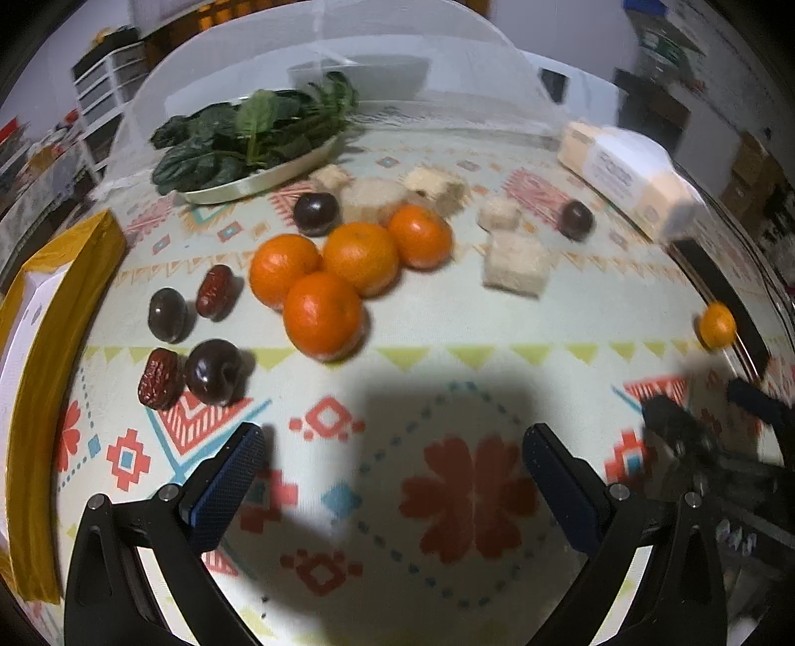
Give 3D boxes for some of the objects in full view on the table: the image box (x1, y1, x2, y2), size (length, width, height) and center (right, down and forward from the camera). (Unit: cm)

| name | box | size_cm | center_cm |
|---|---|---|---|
| dark purple grape | [184, 339, 243, 406] | [2.6, 2.1, 2.4] | [-7.6, 2.2, 11.3] |

